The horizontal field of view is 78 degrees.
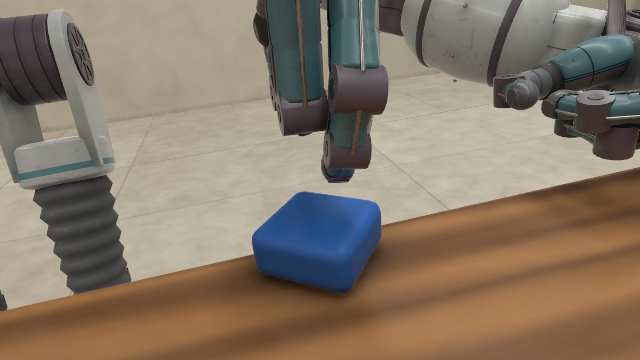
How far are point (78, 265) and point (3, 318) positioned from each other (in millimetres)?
314

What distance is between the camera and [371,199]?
1.968 meters

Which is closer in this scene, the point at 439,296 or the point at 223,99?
the point at 439,296

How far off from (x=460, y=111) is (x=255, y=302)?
3.220 meters

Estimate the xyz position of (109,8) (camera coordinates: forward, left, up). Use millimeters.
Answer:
(3509, 1866, 1520)

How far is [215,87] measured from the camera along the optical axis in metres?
3.998

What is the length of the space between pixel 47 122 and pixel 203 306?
14.344 feet

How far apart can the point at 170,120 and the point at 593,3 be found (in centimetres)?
502.0

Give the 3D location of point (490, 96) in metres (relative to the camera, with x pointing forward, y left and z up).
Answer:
(3.467, -1.494, 0.732)

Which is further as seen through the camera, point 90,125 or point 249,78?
point 249,78

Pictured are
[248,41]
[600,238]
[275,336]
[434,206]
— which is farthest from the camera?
[248,41]

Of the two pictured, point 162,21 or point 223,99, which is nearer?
point 162,21

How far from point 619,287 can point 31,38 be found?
0.592 meters

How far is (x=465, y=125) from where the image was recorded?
2838mm

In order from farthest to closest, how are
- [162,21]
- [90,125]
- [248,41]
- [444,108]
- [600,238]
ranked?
1. [248,41]
2. [162,21]
3. [444,108]
4. [90,125]
5. [600,238]

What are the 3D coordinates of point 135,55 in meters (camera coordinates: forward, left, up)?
(3.704, 1.727, 1.165)

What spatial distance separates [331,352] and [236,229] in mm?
1706

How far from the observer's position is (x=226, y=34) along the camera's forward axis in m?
3.833

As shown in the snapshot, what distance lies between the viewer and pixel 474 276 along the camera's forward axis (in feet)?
0.689

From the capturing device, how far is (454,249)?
23.3cm

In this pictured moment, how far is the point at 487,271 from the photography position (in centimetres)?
21.3

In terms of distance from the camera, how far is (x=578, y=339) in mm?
168

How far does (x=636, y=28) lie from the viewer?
1.237 feet
